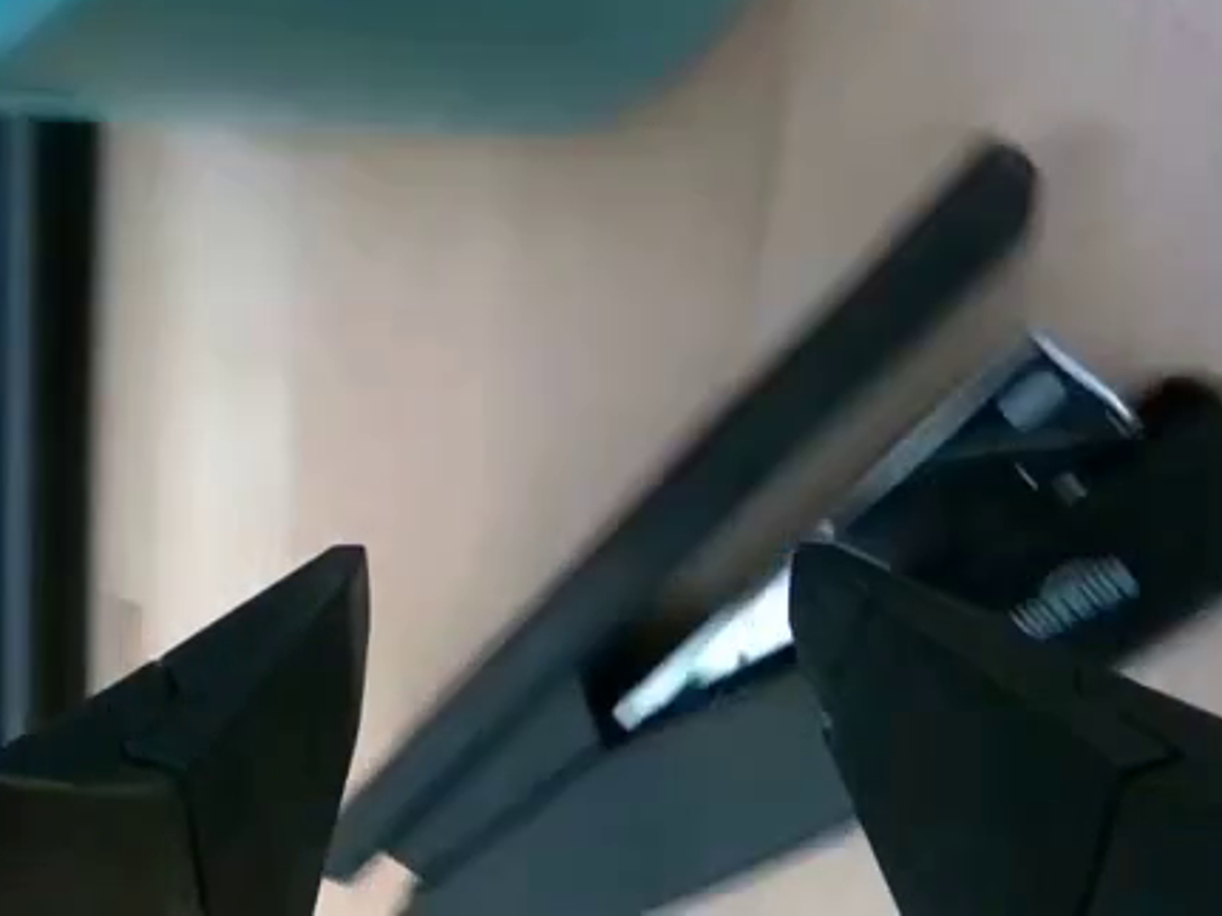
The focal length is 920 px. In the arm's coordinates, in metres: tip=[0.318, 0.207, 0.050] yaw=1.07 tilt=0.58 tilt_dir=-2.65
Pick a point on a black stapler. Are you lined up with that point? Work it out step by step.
Black stapler: at (937, 548)
Where the gripper would land: (696, 516)
Offset right in the picture ≈ 0.038 m
Offset up in the picture ≈ 0.001 m
Picture right, in the arm's axes = (cos(yaw), sin(yaw)) = (cos(1.07), sin(1.07)) = (0.480, 0.877)
Picture up, in the arm's axes = (-sin(yaw), cos(yaw)) = (-0.877, 0.480)
Move = offset right × picture right + offset up × picture up = 0.038 × (0.480, 0.877) + 0.001 × (-0.877, 0.480) = (0.017, 0.034) m
New position = tip + move = (0.318, 0.207) + (0.017, 0.034) = (0.335, 0.241) m
Length of the move = √(0.017² + 0.034²) = 0.038 m
Lined up (within 0.02 m)? 0.038 ≥ 0.02, so no
